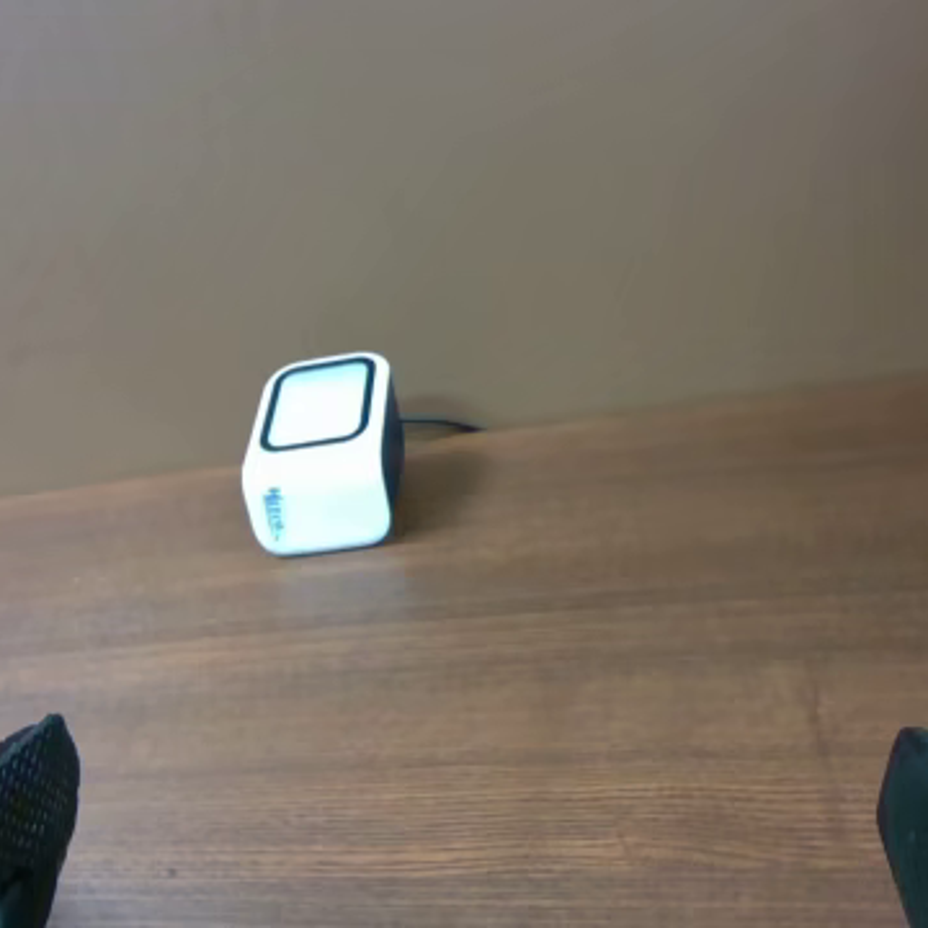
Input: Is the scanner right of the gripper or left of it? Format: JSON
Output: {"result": "left"}
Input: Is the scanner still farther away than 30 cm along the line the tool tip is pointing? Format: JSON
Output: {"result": true}
